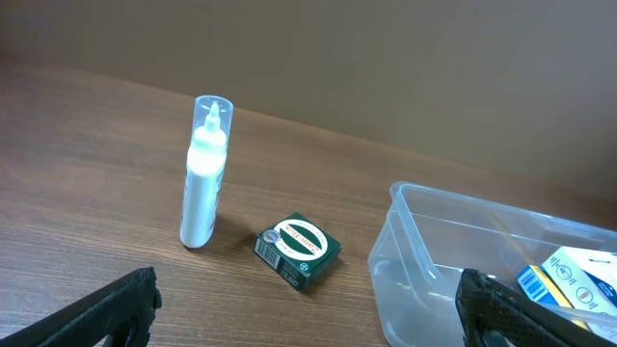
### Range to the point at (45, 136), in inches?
Around 14.7 in.

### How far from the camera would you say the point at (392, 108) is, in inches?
I'd say 23.8 in.

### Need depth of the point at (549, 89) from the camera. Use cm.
Estimated at 59.1 cm.

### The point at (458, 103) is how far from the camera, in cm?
I'd say 60.2 cm.

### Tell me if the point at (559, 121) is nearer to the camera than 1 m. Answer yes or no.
yes

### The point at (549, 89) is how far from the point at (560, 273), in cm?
Best guess: 41.5 cm.

